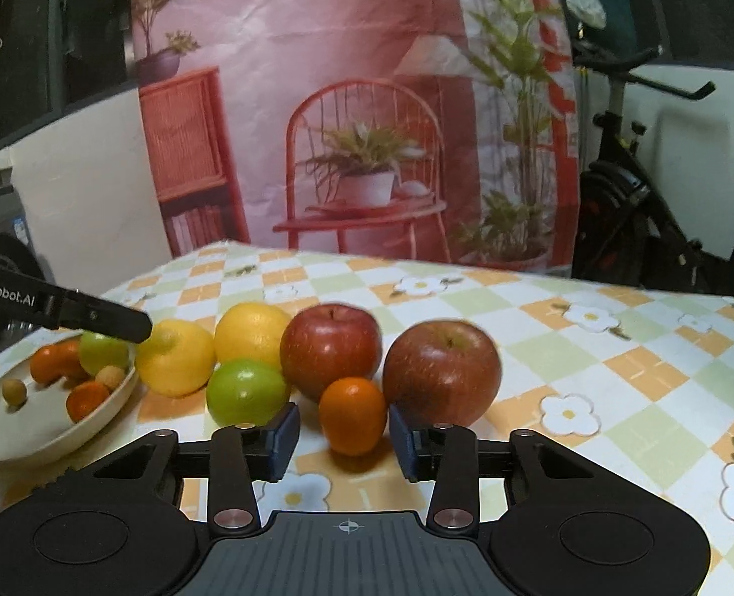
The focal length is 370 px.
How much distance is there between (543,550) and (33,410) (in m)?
0.374

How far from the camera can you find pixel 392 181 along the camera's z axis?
94.0 cm

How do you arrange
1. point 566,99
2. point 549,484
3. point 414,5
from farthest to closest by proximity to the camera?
1. point 566,99
2. point 414,5
3. point 549,484

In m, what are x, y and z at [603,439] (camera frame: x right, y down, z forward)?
(0.137, 0.077, 0.170)

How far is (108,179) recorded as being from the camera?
0.984 metres

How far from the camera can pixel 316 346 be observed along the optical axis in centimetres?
20.3

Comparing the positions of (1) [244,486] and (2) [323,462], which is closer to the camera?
(1) [244,486]

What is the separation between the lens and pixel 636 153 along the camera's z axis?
90.9 centimetres

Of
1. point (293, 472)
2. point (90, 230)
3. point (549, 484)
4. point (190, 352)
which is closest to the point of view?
point (549, 484)

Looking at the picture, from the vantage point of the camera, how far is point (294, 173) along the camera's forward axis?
34.33 inches

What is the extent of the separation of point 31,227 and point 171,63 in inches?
33.19

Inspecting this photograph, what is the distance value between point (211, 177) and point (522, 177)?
2.843ft

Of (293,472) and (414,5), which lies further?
(414,5)

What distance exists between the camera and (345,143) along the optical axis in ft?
2.867

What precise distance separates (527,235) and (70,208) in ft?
5.037

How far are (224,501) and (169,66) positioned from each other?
968 mm

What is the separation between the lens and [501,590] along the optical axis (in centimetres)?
3.8

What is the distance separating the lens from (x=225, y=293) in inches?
17.00

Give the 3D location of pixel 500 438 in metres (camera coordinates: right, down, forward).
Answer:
(0.075, 0.077, 0.188)

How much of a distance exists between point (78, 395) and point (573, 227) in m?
1.328

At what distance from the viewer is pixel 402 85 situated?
845 millimetres

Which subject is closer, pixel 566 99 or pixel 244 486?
pixel 244 486

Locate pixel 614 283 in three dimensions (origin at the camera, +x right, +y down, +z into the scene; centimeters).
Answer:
(85.4, -6.3, 108.5)
